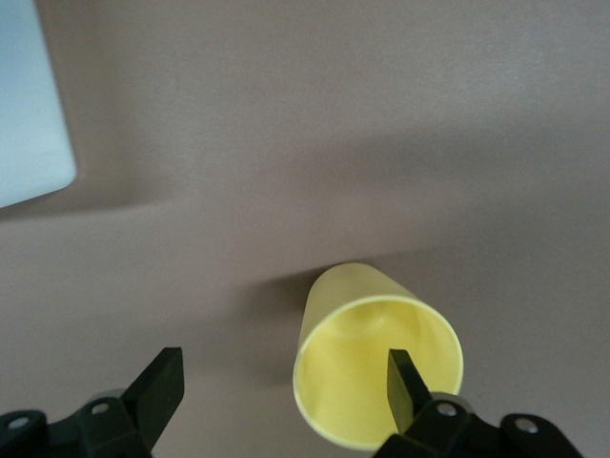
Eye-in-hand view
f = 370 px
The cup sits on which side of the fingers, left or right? right
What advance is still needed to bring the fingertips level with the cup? 7.9 cm
